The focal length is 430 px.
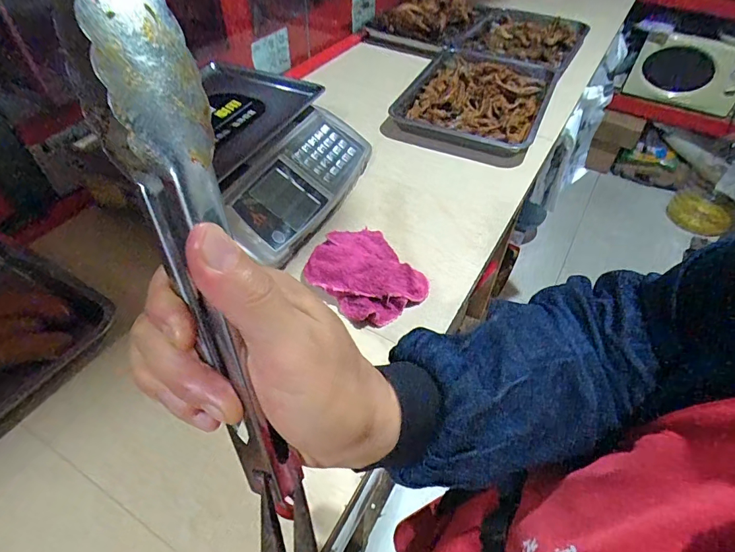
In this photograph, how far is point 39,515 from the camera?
15.98 inches

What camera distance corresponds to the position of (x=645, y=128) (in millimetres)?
2321

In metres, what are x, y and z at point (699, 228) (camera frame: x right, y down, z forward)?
(1.789, -0.258, 2.327)

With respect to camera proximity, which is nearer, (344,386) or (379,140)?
(344,386)

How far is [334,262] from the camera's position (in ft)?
1.884

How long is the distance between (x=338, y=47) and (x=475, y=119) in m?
0.453

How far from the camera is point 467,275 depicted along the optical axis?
62.7 centimetres

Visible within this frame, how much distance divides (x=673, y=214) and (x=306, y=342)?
273.3 centimetres

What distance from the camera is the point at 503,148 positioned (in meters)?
0.802

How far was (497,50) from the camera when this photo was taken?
1045mm

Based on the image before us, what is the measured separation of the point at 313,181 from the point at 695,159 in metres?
2.310

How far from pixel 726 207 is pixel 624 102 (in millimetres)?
811

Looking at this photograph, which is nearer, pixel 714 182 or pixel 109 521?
pixel 109 521

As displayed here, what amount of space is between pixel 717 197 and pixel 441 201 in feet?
7.569

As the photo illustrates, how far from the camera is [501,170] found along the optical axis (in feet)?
2.653

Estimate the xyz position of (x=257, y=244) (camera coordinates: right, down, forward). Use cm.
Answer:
(-14.9, -4.2, 58.4)

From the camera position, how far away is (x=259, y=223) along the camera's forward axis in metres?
0.593

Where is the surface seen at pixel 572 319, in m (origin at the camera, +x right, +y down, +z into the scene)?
(0.138, 0.029, 0.291)

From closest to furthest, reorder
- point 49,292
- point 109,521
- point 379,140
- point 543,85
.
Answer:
point 109,521 < point 49,292 < point 379,140 < point 543,85

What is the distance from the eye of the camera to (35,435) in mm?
453

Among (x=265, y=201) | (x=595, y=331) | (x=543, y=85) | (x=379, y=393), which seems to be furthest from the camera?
(x=543, y=85)

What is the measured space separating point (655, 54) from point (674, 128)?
412 mm

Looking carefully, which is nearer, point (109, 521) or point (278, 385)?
point (278, 385)
